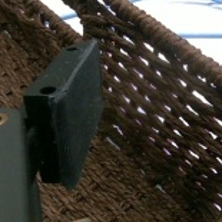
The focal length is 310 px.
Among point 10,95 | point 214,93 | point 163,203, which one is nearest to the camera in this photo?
point 214,93

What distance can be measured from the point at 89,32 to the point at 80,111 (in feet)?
0.39

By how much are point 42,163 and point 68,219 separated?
131mm

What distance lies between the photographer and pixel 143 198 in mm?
216

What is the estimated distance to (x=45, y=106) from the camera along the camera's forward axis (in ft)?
0.26

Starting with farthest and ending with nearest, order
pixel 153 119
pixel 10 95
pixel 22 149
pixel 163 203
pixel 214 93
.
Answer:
pixel 10 95 → pixel 163 203 → pixel 153 119 → pixel 214 93 → pixel 22 149

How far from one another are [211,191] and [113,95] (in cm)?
8.6

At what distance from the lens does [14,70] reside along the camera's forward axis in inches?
10.91

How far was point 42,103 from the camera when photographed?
0.08 meters

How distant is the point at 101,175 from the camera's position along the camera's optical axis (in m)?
0.22

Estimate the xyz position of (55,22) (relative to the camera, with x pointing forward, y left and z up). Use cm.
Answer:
(23.4, 4.0, 6.6)

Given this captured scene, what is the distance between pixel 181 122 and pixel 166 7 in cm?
22.7

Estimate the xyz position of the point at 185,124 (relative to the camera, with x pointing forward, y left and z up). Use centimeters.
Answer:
(16.9, -4.2, -0.7)

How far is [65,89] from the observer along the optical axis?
0.08 meters

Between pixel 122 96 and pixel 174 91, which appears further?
pixel 122 96

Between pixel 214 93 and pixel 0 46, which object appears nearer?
pixel 214 93

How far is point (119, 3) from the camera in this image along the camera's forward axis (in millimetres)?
168

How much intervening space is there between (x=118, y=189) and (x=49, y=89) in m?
0.15

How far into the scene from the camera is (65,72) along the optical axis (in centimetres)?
8.9

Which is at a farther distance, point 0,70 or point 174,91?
point 0,70

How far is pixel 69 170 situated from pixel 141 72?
102 millimetres

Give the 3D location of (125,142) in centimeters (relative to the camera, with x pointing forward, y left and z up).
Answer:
(23.3, -1.2, -2.3)

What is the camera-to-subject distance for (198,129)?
0.16 metres
